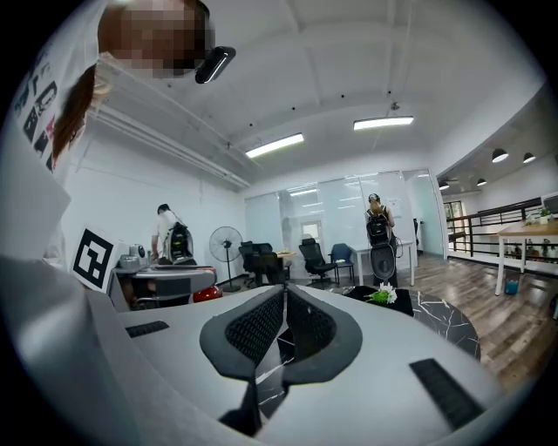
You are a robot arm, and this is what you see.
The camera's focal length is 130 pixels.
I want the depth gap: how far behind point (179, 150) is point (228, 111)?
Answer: That's about 1.0 feet.
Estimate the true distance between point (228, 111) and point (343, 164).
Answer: They're about 9.7 feet apart.
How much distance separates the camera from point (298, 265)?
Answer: It's roughly 10.5 feet from the lens.
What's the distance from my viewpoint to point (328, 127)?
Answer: Close to 9.0 feet.
